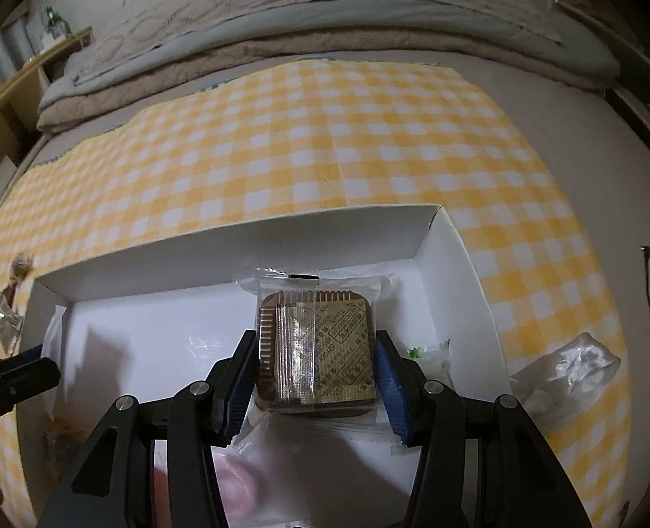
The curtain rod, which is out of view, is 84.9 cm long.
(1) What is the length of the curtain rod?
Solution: 84.9 cm
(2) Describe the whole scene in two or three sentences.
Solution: A black two-jaw gripper holds a brown and tan item in clear plastic wrapping above an open white box. The box sits on a yellow-and-white checked cloth, with a few clear plastic wrappers or packets in and around it. Folded grey and beige bedding lies behind the cloth.
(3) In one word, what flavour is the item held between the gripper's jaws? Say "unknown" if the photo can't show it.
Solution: Unknown
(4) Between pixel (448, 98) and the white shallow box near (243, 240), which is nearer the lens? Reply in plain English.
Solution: The nearer to the camera, of the white shallow box near (243, 240) and pixel (448, 98), is the white shallow box near (243, 240).
